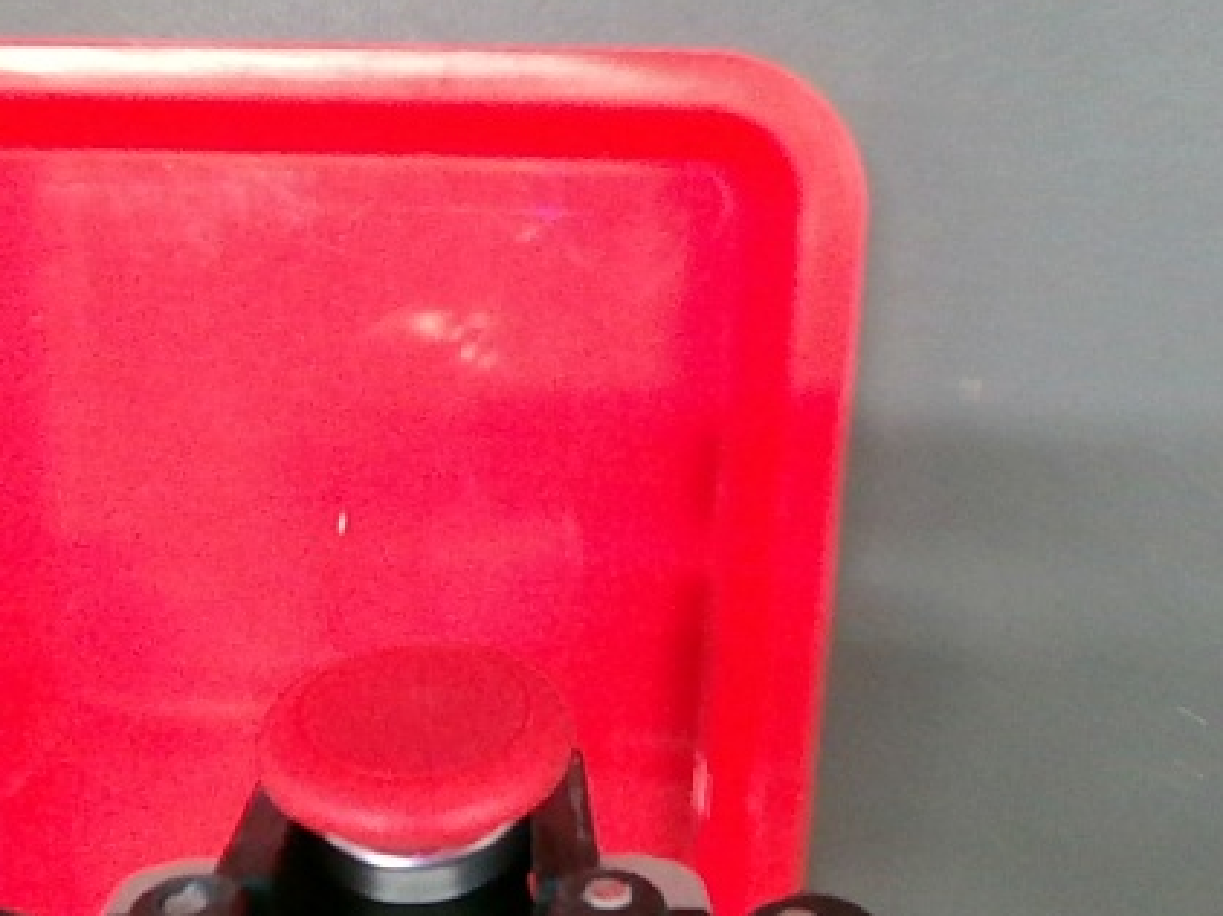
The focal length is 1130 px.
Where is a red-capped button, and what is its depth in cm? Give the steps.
Position in the image: (410, 752)
Endpoints: (259, 750), (569, 750)
Apparent size = 569 - 259 = 310 px
Real size ≈ 3.8 cm
Distance from the camera = focal length · real size / apparent size = 1130 · 3.8 / 310 = 13.9 cm
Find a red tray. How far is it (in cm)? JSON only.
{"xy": [221, 369], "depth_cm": 31.0}
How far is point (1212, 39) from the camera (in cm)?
27.8
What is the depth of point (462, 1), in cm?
28.4
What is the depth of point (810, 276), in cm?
27.3
